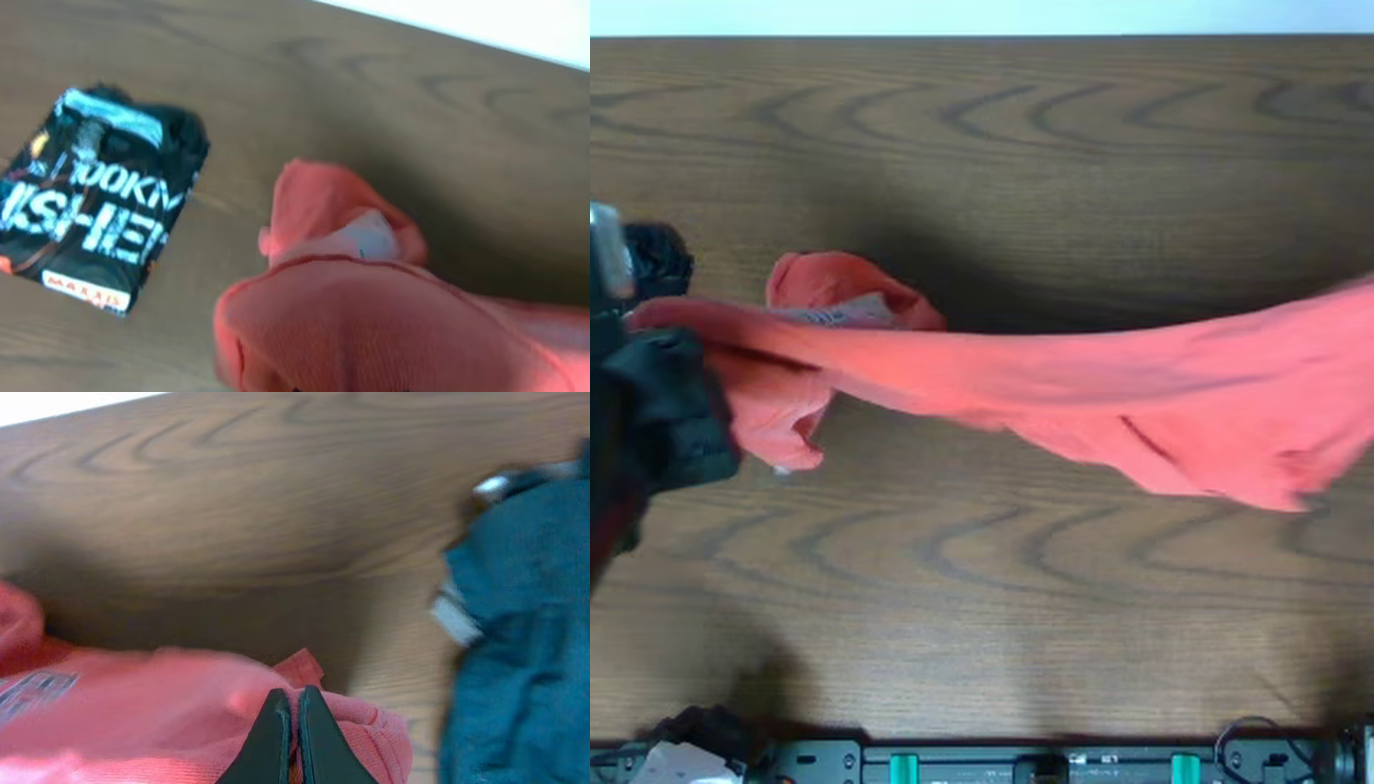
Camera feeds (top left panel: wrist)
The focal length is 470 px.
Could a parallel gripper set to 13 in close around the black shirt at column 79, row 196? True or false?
true
